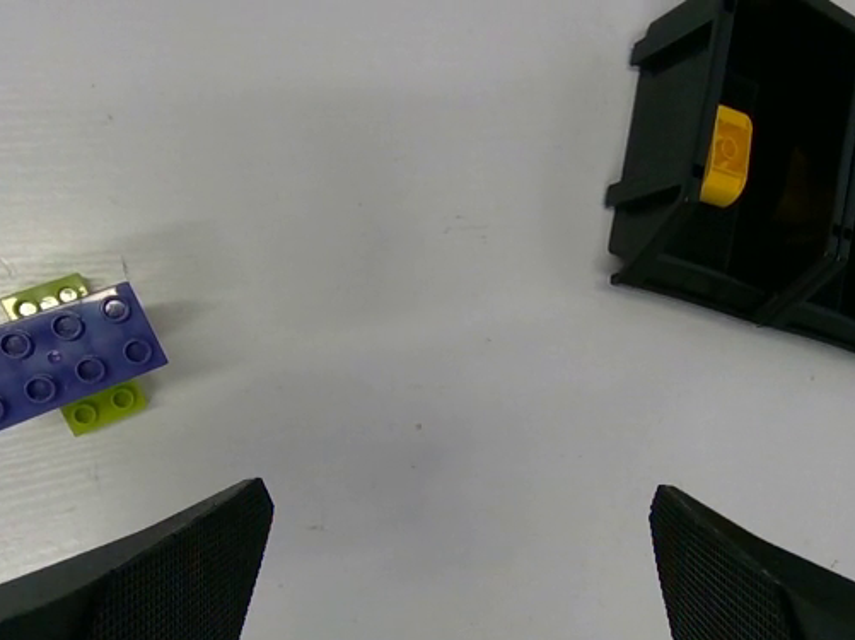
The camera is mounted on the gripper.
[request] I want to know how far the lime green brick at 120,401 is from the camera. Report lengths in millimeters.
[reply] 290 millimeters
[request] Looking at the image, is the blue-purple lego situated on the gripper's left or right?
[reply] Left
[request] Along the gripper's pointing direction, would the blue-purple lego lie beyond a 100 millimeters advance? True or false?
[reply] False
